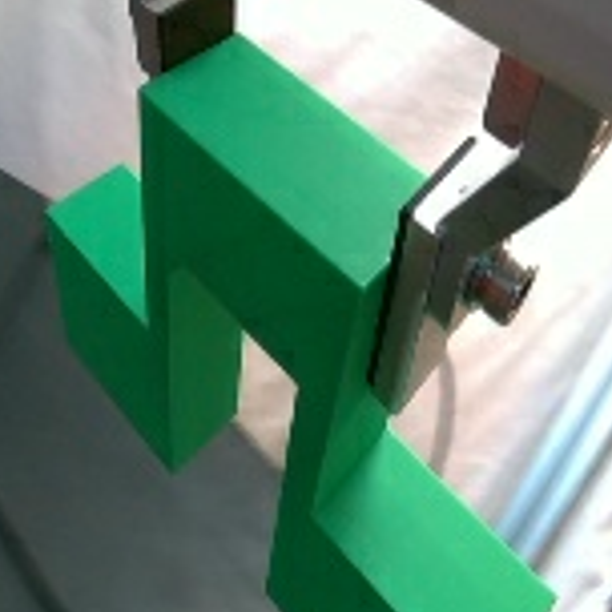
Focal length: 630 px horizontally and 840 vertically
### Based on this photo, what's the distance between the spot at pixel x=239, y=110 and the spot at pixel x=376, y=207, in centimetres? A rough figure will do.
3 cm.

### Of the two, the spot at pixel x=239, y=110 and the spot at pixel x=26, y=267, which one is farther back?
The spot at pixel x=26, y=267.

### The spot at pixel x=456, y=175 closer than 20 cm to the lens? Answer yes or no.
Yes.

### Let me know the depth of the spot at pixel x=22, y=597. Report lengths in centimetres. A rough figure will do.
45 cm.

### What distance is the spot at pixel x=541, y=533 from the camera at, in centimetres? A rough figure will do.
54 cm.

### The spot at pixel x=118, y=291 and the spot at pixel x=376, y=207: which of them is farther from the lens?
The spot at pixel x=118, y=291.

